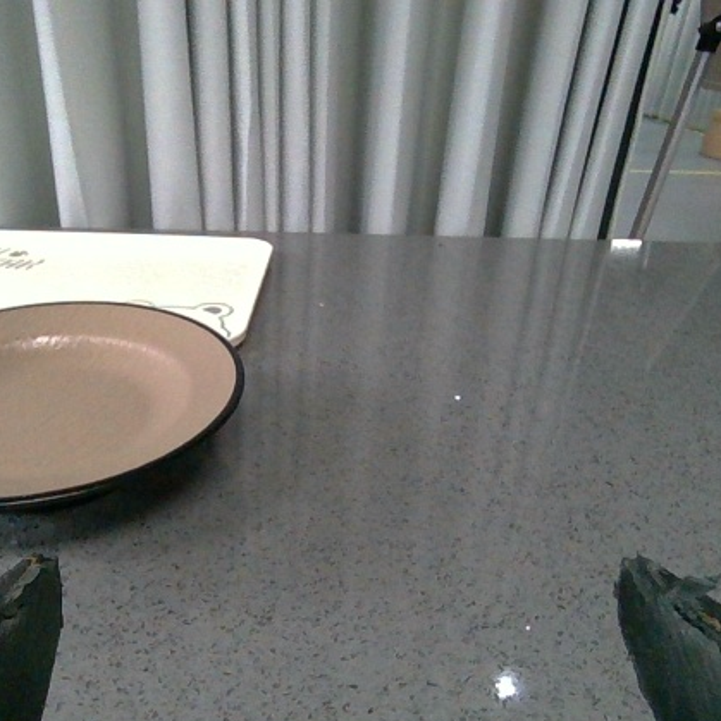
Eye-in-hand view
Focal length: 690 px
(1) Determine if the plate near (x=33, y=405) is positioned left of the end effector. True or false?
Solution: True.
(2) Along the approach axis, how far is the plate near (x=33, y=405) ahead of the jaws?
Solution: Looks like 28.0 cm.
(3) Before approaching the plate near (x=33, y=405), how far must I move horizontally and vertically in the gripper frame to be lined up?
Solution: Move 14.9 cm to the left and 12.5 cm down.
